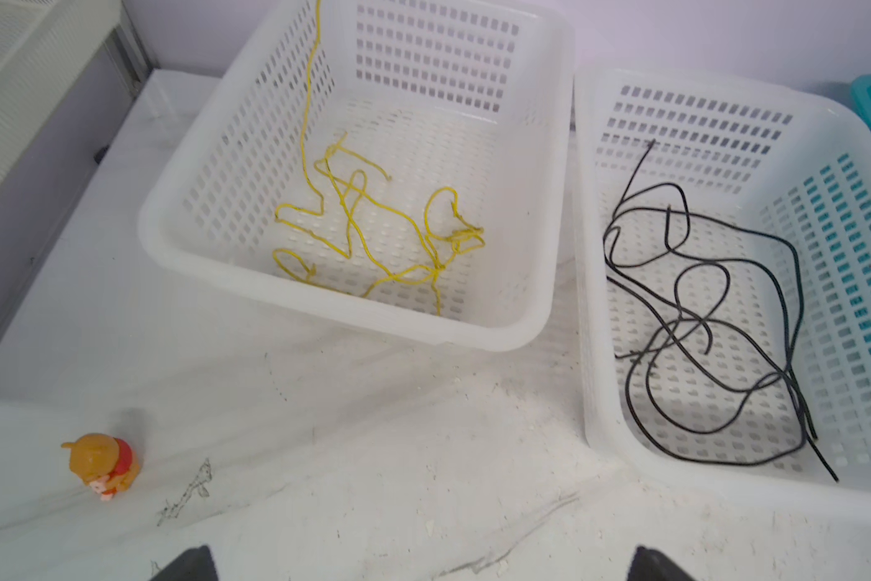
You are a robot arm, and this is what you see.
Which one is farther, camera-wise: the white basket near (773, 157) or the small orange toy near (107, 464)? I think the white basket.
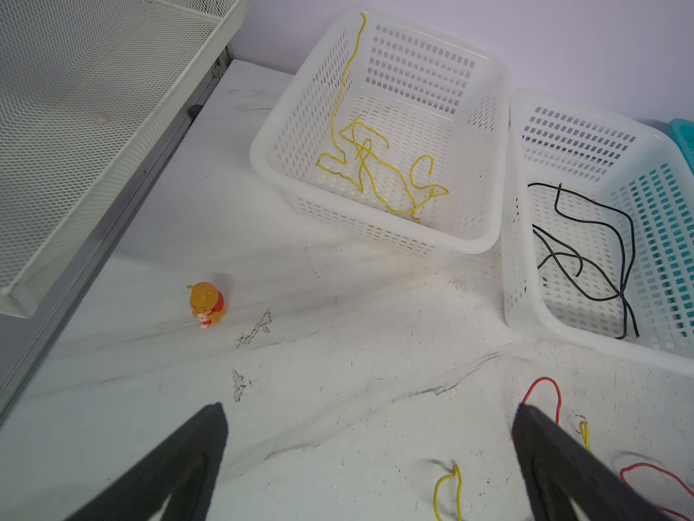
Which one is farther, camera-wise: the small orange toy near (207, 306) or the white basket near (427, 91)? I think the white basket.
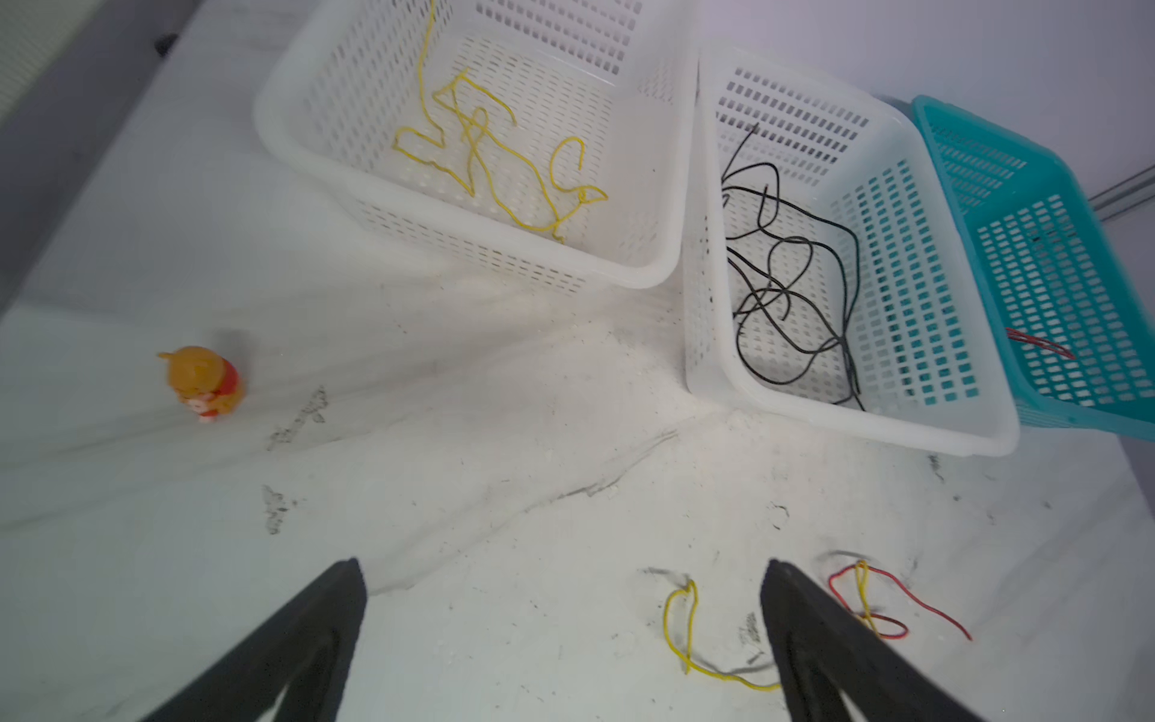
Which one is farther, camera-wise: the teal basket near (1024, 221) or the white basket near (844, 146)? I think the teal basket.
